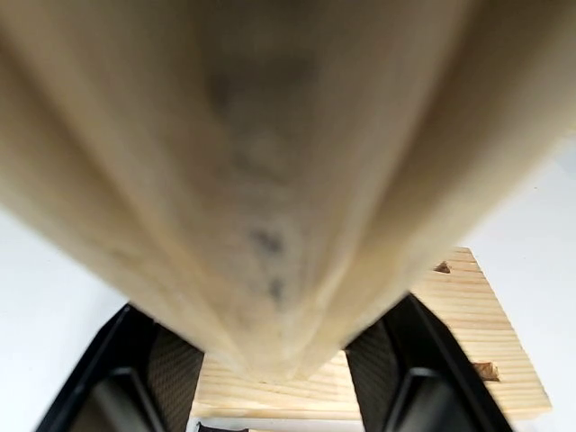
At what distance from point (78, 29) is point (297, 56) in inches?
1.86

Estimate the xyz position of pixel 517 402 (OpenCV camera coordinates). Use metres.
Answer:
(0.103, 0.074, 0.117)

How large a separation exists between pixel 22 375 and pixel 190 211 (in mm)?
187

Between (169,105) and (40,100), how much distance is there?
0.036 m

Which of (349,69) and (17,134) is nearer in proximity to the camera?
(349,69)

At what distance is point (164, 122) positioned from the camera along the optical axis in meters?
0.062

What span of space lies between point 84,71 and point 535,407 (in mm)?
199

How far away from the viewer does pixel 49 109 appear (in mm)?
68

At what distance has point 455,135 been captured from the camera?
0.206ft

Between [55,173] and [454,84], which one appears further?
[55,173]

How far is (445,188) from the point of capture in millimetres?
71

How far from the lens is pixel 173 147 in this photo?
0.064 m

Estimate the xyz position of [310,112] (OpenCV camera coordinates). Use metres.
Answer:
(0.007, -0.025, 0.057)

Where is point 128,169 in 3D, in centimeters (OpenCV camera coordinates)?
(-3.8, -1.6, 7.0)

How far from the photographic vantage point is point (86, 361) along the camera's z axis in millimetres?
61

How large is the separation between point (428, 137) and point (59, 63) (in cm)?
8.5

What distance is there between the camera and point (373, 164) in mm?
63

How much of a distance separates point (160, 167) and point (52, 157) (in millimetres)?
36

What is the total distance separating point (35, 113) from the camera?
0.070 metres

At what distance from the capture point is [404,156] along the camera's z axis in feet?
0.209

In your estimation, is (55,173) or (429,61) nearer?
(429,61)
